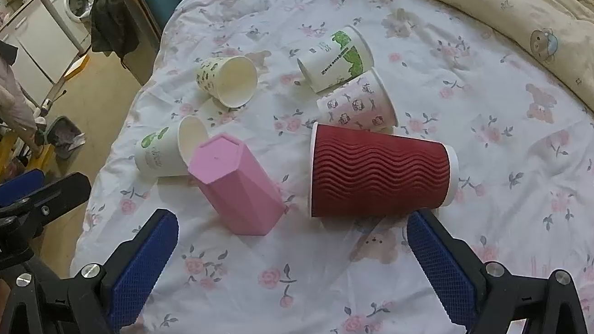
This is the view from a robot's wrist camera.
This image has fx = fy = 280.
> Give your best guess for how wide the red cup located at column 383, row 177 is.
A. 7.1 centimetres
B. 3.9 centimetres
A. 7.1 centimetres
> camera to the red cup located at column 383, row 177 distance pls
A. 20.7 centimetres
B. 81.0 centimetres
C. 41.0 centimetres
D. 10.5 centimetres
A. 20.7 centimetres
